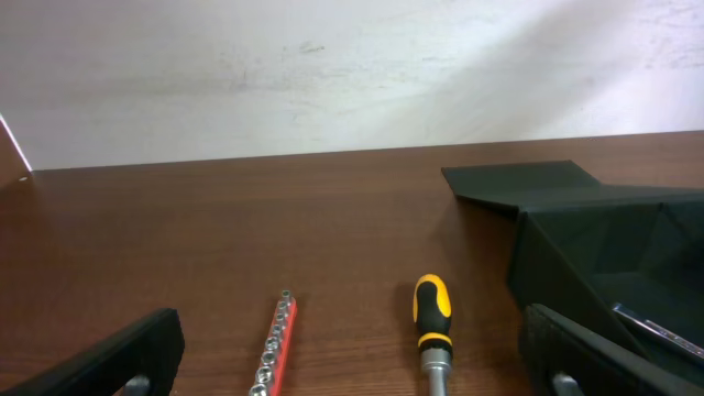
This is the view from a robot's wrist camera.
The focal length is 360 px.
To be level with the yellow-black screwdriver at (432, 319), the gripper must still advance 13.4 centimetres.
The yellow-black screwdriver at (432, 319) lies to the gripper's right.
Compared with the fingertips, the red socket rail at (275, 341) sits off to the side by 5.8 centimetres to the left.
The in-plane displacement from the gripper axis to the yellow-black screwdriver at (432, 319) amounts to 6.2 centimetres to the right and 13.1 centimetres down.
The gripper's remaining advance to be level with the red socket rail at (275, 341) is 12.3 centimetres.
